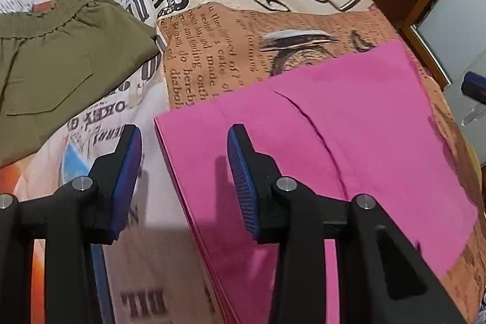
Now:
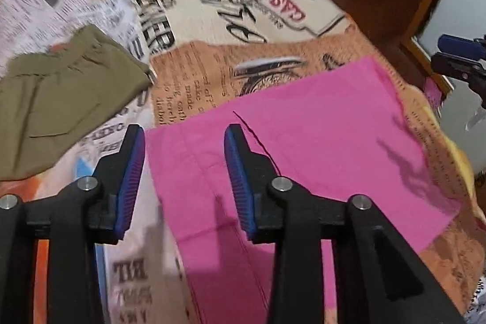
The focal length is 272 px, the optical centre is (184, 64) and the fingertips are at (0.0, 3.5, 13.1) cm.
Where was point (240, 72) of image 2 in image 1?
[269, 44]
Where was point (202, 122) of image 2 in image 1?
[229, 103]
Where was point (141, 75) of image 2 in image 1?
[147, 40]
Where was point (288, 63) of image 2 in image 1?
[318, 38]
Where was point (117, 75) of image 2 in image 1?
[115, 40]
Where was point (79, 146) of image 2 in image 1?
[68, 130]
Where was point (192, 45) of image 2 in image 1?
[210, 7]
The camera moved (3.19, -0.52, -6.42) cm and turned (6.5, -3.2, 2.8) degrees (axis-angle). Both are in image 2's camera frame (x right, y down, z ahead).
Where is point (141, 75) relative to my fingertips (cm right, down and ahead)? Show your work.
Same point in image 1: (147, 40)
Lens distortion: small
Without the rotation = (147, 40) rotated by (-6.5, 3.2, -2.8) degrees = (162, 72)
Disparity in x = 162 - 141 = 21 px
Pixels from centre = 162 - 184 = -22 px
Depth = (focal length · move right - pixels from centre · move ahead) / disparity = (272 · 3.19 - (-22) · (-6.42)) / 21 = (867.68 - 141.24) / 21 = 726.44 / 21 = 34.6 cm
Right of the camera = (x - centre x) · depth / focal length = (141 - 184) · 34.6 / 272 = -5.5 cm
Down from the camera = (y - centre y) · depth / focal length = (75 - 64) · 34.6 / 272 = 1.4 cm
From the fingertips = (right, down, depth) - fingertips = (-5.5, 1.4, 34.6) - (0.0, 3.5, 13.1) = (-5.5, -2.1, 21.5) cm
Between the fingers? no
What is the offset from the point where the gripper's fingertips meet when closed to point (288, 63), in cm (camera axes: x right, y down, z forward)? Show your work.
Same point in image 1: (318, 38)
Lens distortion: too large to triangulate
Estimated depth ≈ 34.5 cm
Right of the camera ≈ 13.8 cm
Down from the camera ≈ 0.0 cm
From the fingertips = (right, down, depth) - fingertips = (13.8, 0.0, 34.5) - (0.0, 3.5, 13.1) = (13.8, -3.5, 21.4) cm
Between the fingers? no
